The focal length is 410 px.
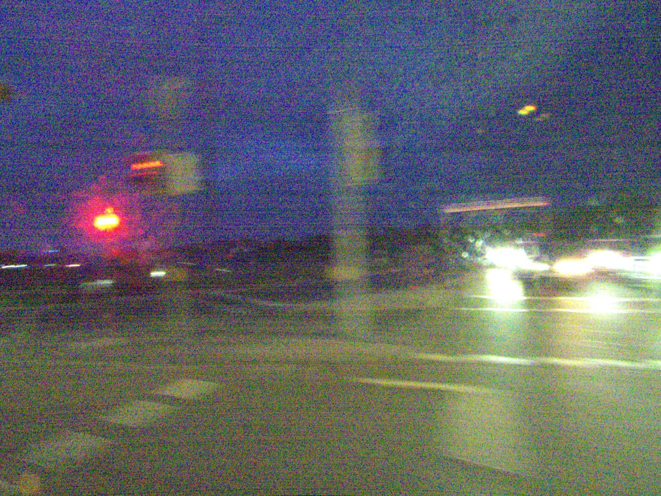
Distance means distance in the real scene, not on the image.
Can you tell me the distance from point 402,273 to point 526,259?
908cm

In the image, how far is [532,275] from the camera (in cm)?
1353

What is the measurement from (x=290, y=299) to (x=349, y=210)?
236 inches

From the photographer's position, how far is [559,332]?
22.6 feet

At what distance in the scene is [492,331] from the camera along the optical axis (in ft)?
22.6

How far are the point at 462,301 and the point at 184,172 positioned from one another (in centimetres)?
749

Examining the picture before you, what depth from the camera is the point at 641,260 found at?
525 inches

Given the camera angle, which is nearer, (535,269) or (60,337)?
(60,337)

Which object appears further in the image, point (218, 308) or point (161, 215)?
point (218, 308)

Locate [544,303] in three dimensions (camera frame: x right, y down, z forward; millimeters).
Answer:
(5273, 1313, 10267)

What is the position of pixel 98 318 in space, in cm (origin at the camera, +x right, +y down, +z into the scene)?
(-545, 158, 924)

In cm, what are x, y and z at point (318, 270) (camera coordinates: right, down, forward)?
(-69, 124, 2281)

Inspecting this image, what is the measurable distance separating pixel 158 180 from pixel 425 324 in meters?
5.17

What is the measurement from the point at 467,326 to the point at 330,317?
2.65m

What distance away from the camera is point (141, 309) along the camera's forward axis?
1058 centimetres

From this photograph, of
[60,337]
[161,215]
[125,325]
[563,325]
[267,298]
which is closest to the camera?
[161,215]

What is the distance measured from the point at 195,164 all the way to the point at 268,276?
512 inches

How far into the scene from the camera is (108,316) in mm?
9472

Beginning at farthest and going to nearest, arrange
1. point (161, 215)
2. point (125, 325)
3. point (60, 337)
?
point (125, 325) → point (60, 337) → point (161, 215)

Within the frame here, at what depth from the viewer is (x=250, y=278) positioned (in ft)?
59.8

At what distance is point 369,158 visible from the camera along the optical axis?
630cm

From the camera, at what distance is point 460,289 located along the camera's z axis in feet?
44.2

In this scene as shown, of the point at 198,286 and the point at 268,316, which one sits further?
the point at 198,286
